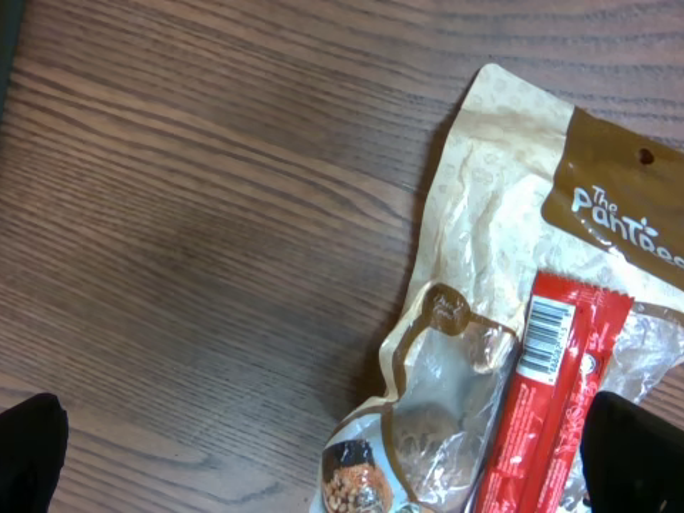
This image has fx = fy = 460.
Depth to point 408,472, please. Point 408,472 sits about 20.7 centimeters away.
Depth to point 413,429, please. Point 413,429 sits about 21.0 centimeters away.
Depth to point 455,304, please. Point 455,304 sits about 20.1 centimeters away.
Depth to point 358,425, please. Point 358,425 sits about 21.0 centimeters away.
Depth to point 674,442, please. Point 674,442 sits about 7.0 centimeters away.
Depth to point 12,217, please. Point 12,217 sits about 22.5 centimeters away.
